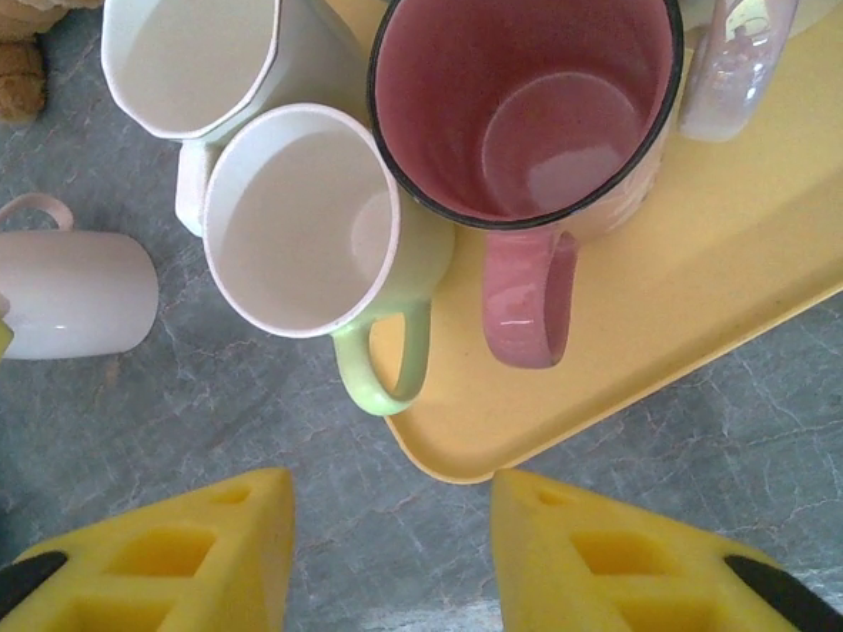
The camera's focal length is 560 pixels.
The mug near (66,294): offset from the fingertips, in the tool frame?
Left 193 mm, down 76 mm, forward 224 mm
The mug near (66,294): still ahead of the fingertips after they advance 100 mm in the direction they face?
Yes
